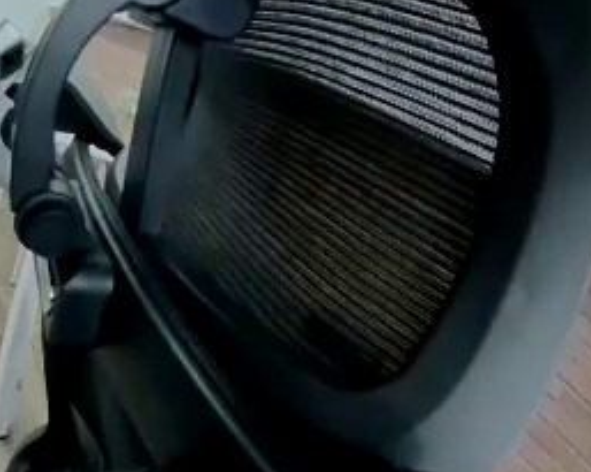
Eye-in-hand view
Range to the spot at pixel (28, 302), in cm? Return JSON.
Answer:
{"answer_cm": 67.7}
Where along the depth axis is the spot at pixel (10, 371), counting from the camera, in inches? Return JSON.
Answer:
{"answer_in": 27.4}
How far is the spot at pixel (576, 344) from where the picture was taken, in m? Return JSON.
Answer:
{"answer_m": 0.724}
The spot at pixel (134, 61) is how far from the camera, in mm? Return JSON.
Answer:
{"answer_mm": 1998}
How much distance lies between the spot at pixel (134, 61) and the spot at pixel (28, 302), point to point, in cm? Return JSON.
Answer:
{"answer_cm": 185.4}
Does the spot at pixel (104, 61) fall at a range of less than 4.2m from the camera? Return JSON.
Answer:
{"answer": true}
